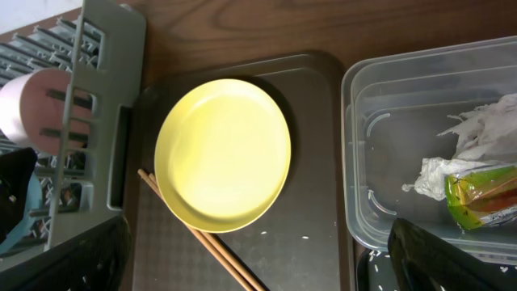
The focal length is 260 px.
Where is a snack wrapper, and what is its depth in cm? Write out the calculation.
Pixel: (480, 188)
Edges: (479, 168), (488, 225)
Size in the image = sqrt((488 - 479)^2 + (225 - 168)^2) = 58 px
Physical size: about 4.5 cm
Distance from the camera = focal length * physical size / size in the image = 260 * 4.5 / 58 = 20.2 cm
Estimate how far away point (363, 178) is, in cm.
26.1
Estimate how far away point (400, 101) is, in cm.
26.0
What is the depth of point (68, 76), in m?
0.345
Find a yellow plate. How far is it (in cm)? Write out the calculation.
Pixel: (223, 153)
Edges: (222, 79), (222, 231)
Size in the image = 231 - 79 = 152 px
Physical size: about 18.6 cm
Distance from the camera = focal length * physical size / size in the image = 260 * 18.6 / 152 = 31.8 cm
